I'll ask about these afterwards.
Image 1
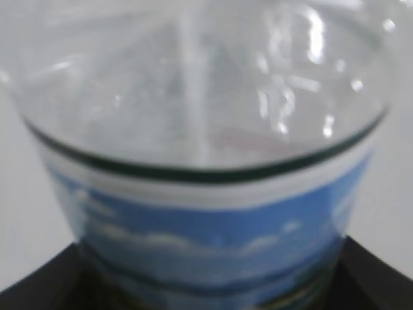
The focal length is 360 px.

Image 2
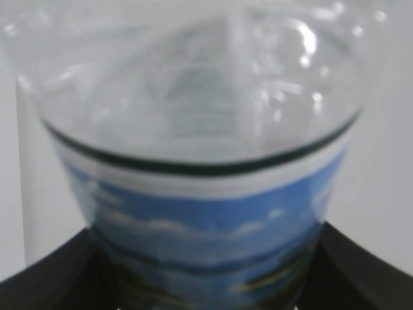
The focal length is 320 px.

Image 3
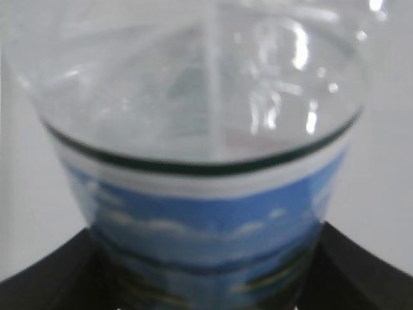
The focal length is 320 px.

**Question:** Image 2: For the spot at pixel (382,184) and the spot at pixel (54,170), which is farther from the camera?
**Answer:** My answer is the spot at pixel (54,170).

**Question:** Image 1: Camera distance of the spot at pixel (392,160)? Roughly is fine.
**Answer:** 332mm or so.

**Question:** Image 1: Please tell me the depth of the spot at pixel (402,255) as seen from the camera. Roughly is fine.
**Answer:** Roughly 326mm.

